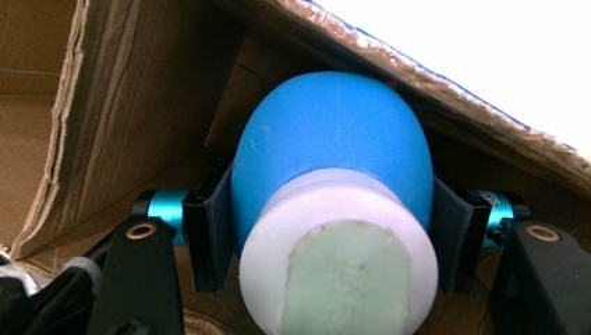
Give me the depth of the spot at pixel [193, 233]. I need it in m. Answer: 0.080 m.
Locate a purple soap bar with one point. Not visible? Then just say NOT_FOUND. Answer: NOT_FOUND
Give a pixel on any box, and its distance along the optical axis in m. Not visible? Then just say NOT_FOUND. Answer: [105, 105], 0.093 m
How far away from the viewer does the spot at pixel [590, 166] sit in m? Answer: 0.070 m.
